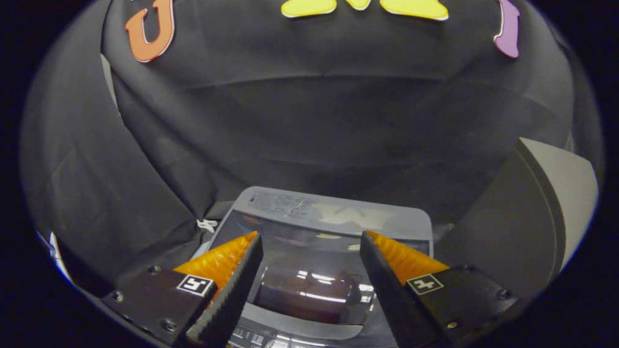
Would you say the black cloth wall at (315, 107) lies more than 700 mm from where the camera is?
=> no
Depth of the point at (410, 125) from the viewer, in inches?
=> 11.5 in
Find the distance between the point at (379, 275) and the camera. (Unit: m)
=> 0.101 m
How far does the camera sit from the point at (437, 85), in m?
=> 0.219 m
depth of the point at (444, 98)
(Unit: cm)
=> 23.3 cm
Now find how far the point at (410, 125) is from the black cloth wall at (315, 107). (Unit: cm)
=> 16.4 cm
